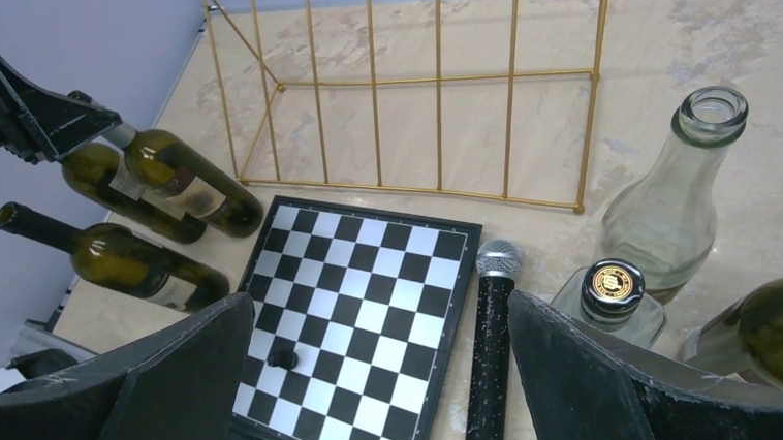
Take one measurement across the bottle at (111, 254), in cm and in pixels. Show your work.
True span ≈ 7.1 cm
Opposite edges: (100, 285), (122, 227)
Apparent span = √((122 - 100)² + (285 - 227)²) = 62 px
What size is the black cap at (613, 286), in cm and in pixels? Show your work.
True span ≈ 3.1 cm
Opposite edges: (603, 316), (622, 261)
Apparent span = √((622 - 603)² + (316 - 261)²) = 58 px
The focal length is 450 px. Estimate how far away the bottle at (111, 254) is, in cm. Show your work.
Depth = focal length · true span / apparent span = 450 · 7.1 / 62 = 51.5 cm
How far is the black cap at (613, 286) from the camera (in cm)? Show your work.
Depth = focal length · true span / apparent span = 450 · 3.1 / 58 = 24.1 cm
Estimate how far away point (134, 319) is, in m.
0.709
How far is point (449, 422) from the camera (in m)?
0.489
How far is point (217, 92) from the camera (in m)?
0.849
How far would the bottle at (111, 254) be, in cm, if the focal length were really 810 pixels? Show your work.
Depth = focal length · true span / apparent span = 810 · 7.1 / 62 = 92.8 cm
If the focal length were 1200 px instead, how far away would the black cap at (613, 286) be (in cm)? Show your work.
Depth = focal length · true span / apparent span = 1200 · 3.1 / 58 = 64.1 cm
